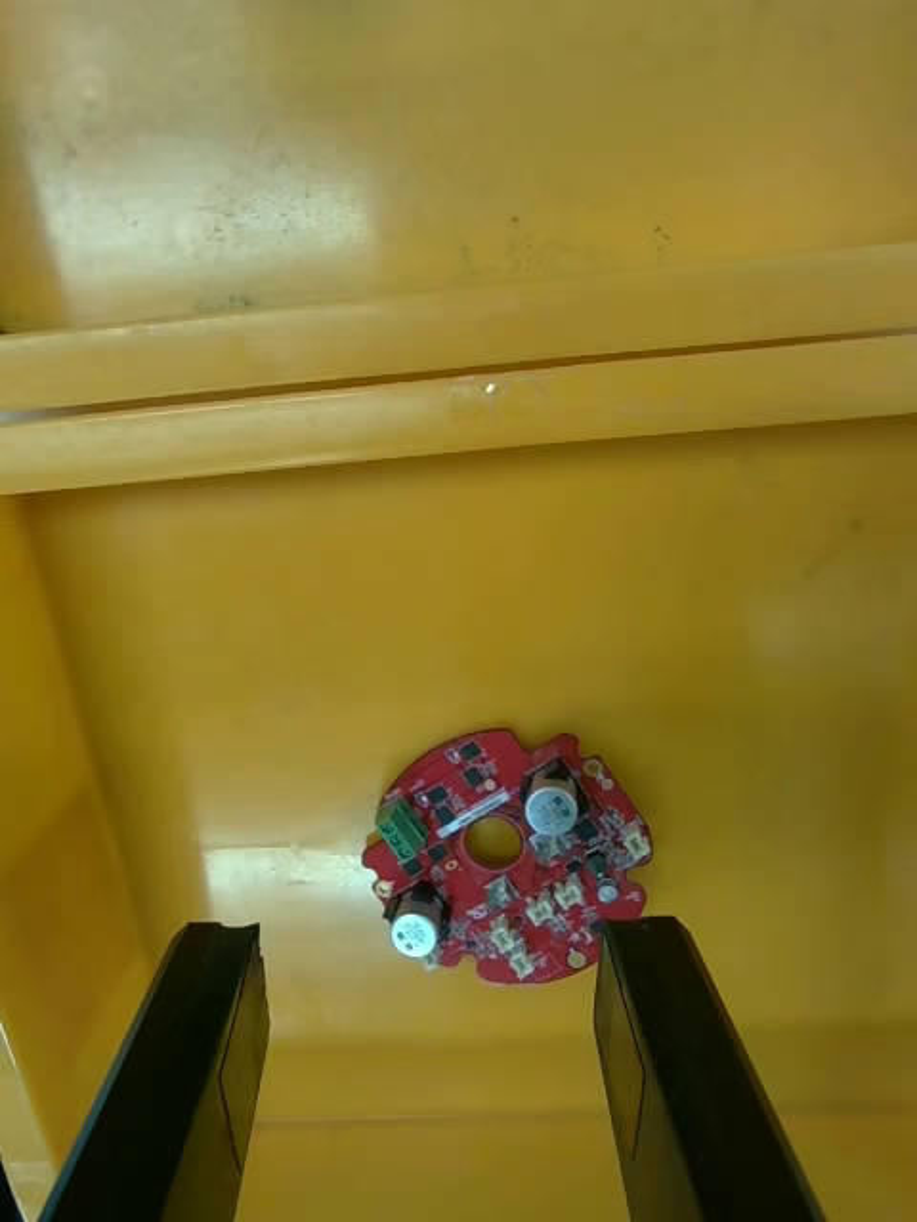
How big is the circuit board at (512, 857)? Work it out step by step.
Physical size ≈ 8.4 cm
Opposite edges: (374, 843), (629, 869)
Size in pixels = √((629 - 374)² + (869 - 843)²) = 256 px
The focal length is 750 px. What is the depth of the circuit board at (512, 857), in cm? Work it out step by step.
Distance = focal length × physical size / size in pixels = 750 × 8.4 / 256 = 24.6 cm
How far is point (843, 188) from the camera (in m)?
0.191
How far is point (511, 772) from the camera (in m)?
0.241
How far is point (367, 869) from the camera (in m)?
0.263
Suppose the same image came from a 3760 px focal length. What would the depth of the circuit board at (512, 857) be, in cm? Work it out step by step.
Distance = focal length × physical size / size in pixels = 3760 × 8.4 / 256 = 123.4 cm
